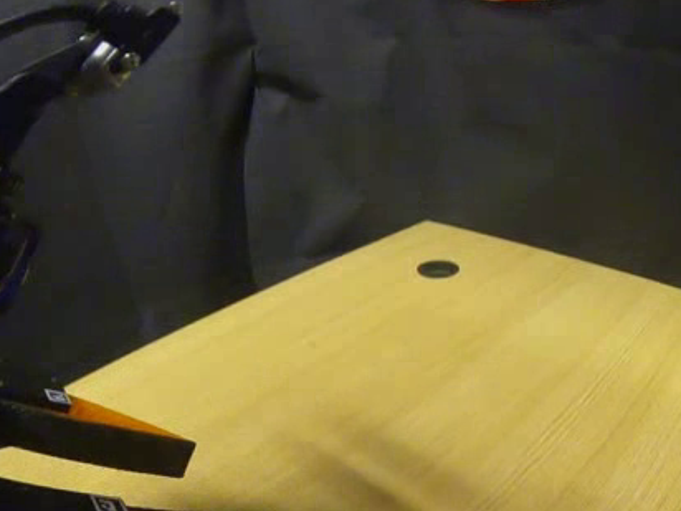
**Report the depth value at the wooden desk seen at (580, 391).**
Approximately 357mm.

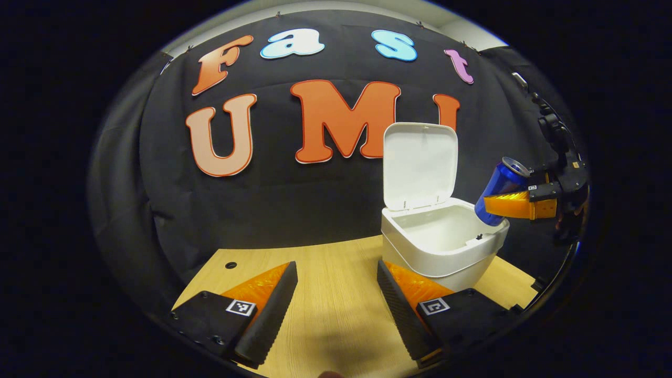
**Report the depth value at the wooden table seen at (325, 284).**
Approximately 437mm.

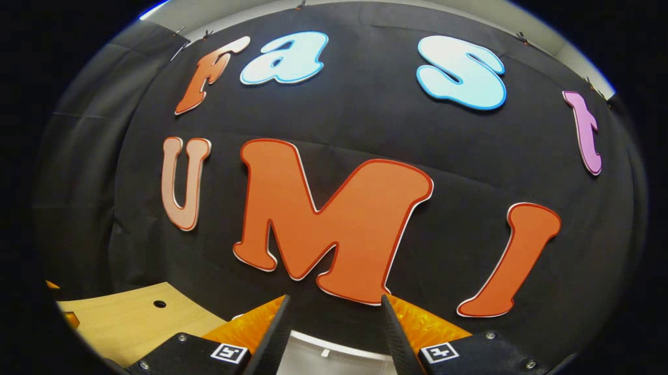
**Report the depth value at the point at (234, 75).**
Approximately 372mm.

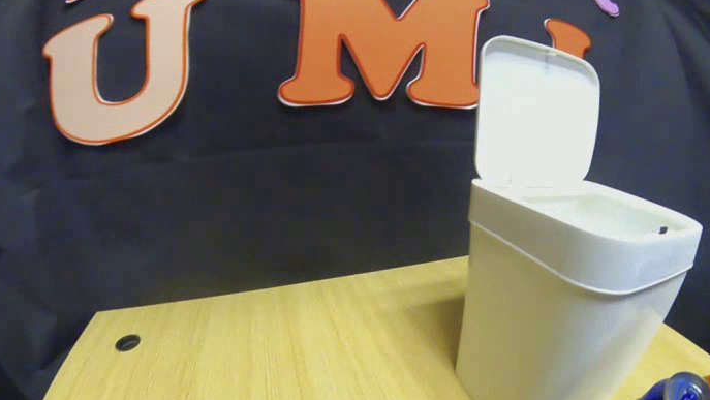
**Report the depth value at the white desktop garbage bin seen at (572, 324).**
Approximately 192mm.

